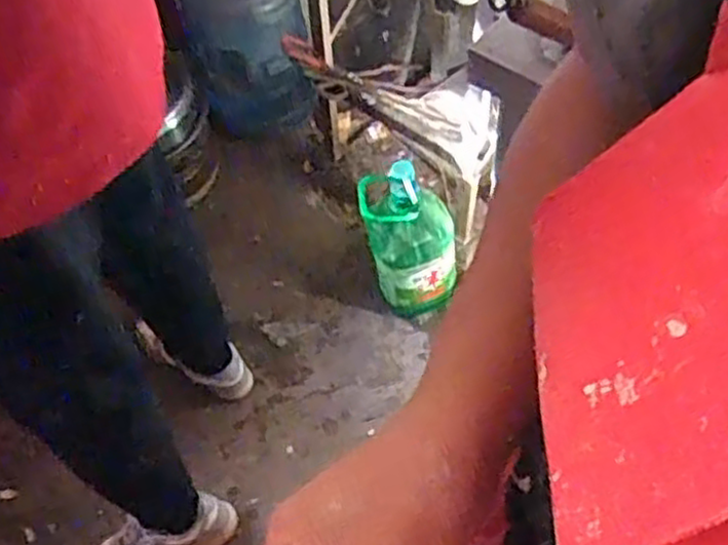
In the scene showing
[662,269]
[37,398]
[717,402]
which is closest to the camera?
[717,402]

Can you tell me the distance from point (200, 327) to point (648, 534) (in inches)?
58.09

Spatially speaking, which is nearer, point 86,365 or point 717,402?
point 717,402

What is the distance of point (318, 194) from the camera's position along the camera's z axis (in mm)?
1683

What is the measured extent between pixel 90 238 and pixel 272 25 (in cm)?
58.1

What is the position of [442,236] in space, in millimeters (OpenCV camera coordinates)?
(141, -64, 1368)

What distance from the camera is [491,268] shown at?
346 millimetres

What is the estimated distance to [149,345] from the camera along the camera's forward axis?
4.895ft

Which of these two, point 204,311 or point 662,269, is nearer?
point 662,269

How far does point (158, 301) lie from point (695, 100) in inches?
58.21

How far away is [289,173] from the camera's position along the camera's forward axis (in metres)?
1.817

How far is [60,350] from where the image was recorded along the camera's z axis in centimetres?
146.6

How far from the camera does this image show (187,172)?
5.503 ft

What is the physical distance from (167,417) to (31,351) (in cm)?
27.8

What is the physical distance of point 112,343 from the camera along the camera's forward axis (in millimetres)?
1498

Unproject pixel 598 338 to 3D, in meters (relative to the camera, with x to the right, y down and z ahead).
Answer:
(0.074, 0.021, 0.237)

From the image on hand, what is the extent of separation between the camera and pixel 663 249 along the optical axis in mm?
226

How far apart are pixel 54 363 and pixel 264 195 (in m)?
0.593

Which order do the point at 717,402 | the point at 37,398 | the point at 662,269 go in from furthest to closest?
the point at 37,398
the point at 662,269
the point at 717,402

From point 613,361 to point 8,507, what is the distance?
148.8 centimetres

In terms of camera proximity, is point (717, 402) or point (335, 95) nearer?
point (717, 402)

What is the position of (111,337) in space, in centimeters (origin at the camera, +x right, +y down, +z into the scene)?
(-49.1, 12.7, 150.6)

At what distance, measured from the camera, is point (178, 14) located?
1.581 metres
